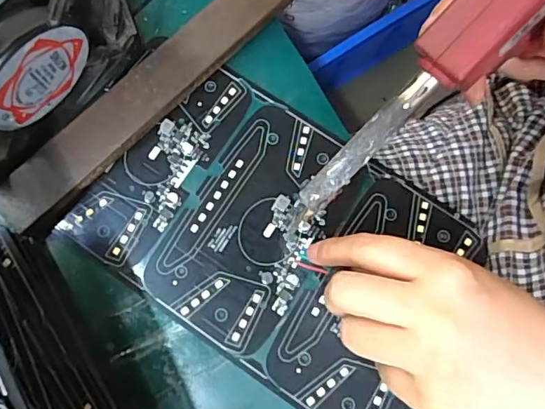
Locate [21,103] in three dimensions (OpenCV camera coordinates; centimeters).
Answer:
(-12.1, -4.8, 22.9)

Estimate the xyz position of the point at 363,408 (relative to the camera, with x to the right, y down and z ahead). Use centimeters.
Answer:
(4.5, 10.4, 27.7)

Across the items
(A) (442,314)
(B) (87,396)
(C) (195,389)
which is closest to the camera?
(A) (442,314)

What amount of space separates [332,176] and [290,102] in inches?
3.23

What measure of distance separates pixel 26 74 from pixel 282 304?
6.84 inches

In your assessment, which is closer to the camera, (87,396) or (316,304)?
(87,396)

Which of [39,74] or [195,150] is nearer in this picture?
[39,74]

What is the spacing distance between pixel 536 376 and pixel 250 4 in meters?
0.23

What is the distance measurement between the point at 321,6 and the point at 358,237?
650 mm

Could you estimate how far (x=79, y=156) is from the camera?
270 millimetres

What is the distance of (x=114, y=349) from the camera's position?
10.69 inches

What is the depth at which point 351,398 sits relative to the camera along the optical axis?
278 millimetres

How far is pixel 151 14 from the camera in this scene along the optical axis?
0.30 m

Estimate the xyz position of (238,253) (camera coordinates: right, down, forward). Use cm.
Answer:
(-2.0, 2.6, 28.3)

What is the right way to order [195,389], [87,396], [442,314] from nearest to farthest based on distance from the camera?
1. [442,314]
2. [87,396]
3. [195,389]

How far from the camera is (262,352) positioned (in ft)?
0.91

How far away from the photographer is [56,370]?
9.39 inches

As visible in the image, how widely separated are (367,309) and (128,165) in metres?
0.15

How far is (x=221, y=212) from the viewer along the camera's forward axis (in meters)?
0.29

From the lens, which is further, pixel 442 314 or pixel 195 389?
pixel 195 389

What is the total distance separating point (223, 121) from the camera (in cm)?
29.4

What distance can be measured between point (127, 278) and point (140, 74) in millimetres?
114

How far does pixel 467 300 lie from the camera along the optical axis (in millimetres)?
221
